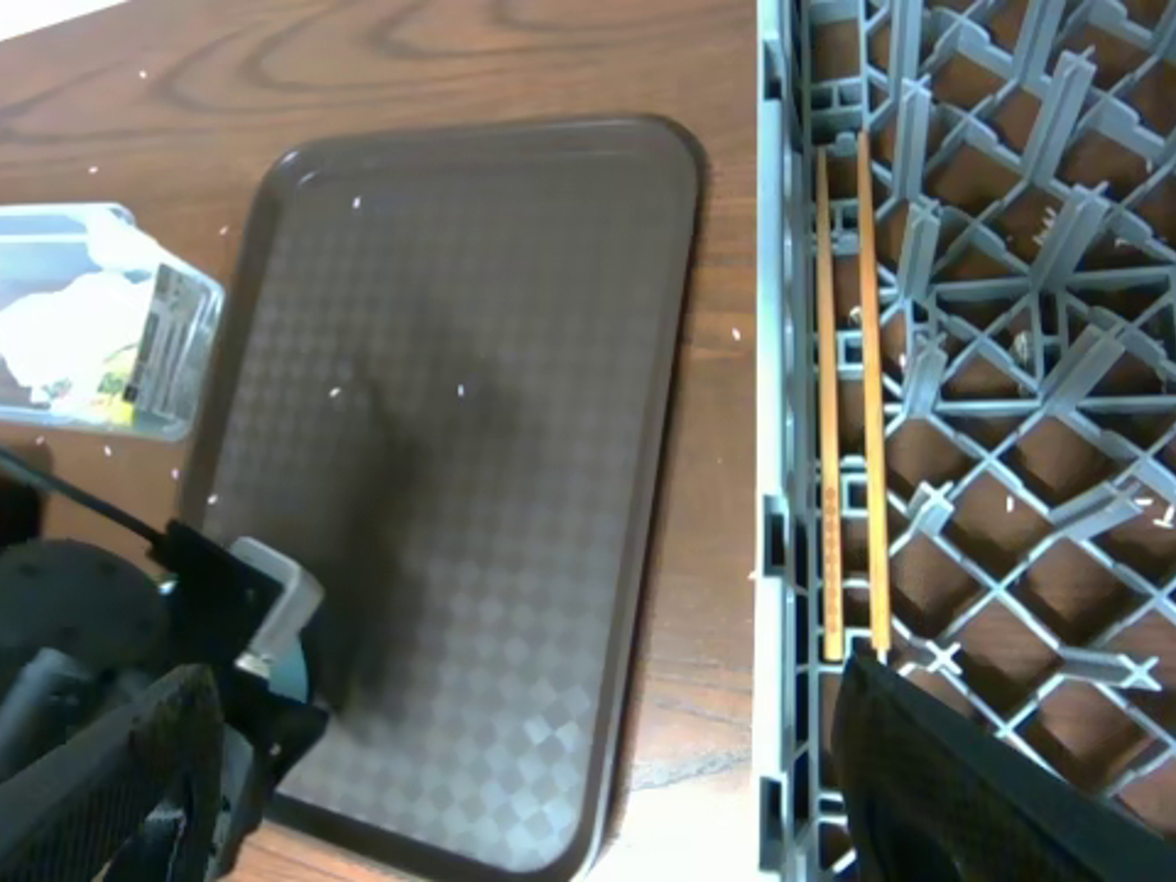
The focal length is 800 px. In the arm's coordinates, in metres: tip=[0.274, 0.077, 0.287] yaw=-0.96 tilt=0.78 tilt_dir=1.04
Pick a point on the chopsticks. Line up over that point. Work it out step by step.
Chopsticks: at (831, 417)
Where the gripper would land: (751, 681)
Error right in the picture ≈ 0.033 m
Error up in the picture ≈ 0.111 m
Picture right, in the arm's axes = (cos(yaw), sin(yaw)) = (cos(-0.96), sin(-0.96)) = (0.574, -0.819)
Picture up, in the arm's axes = (-sin(yaw), cos(yaw)) = (0.819, 0.574)
Move = error right * picture right + error up * picture up = 0.033 * (0.574, -0.819) + 0.111 * (0.819, 0.574) = (0.110, 0.037) m
Goal = tip + move = (0.274, 0.077) + (0.110, 0.037) = (0.384, 0.114) m
Distance to move = sqrt(0.110^2 + 0.037^2) = 0.116 m
Already lined up (within 0.02 m)? 0.116 >= 0.02, so no
